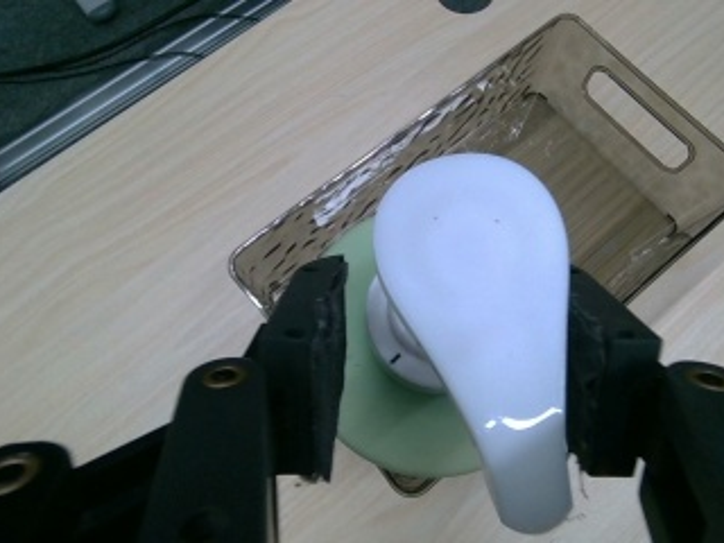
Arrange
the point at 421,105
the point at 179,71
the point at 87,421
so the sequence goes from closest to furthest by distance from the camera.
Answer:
the point at 87,421
the point at 421,105
the point at 179,71

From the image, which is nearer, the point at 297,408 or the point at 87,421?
the point at 297,408

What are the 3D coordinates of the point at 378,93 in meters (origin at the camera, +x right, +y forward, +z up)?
(0.014, 0.376, 0.136)

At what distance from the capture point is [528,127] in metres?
0.36

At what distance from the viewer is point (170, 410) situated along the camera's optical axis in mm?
322

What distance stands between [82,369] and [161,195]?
0.13 m

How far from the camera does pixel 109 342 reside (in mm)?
337

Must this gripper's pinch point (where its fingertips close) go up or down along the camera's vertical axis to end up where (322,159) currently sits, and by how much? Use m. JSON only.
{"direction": "up", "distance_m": 0.090}

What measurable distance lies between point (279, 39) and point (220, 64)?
0.05 metres

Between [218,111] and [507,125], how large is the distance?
0.22 m

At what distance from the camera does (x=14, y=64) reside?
1146 mm

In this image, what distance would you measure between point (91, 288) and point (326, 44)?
0.827 ft

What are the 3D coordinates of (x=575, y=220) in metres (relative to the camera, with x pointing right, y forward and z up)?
(0.151, 0.337, 0.036)

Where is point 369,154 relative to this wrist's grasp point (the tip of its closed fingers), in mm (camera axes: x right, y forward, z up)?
(-12, 169, 74)

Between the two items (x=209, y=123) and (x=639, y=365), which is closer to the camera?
(x=639, y=365)

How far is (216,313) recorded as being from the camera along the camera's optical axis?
33.8cm

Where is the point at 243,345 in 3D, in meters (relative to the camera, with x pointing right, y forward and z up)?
(-0.078, 0.331, -0.049)

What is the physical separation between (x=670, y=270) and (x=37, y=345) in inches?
17.01

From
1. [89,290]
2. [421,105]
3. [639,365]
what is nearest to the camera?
[639,365]

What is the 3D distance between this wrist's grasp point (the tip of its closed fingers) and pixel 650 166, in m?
0.28

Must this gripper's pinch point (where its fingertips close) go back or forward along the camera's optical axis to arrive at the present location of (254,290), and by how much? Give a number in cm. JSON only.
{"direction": "forward", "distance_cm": 18.4}

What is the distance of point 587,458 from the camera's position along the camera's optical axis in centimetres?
7.9

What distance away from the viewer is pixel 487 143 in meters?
0.36

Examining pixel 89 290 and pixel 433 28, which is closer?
pixel 89 290

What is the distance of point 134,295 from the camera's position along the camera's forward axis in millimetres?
345

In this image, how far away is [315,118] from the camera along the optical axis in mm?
374

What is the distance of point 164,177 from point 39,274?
0.351ft
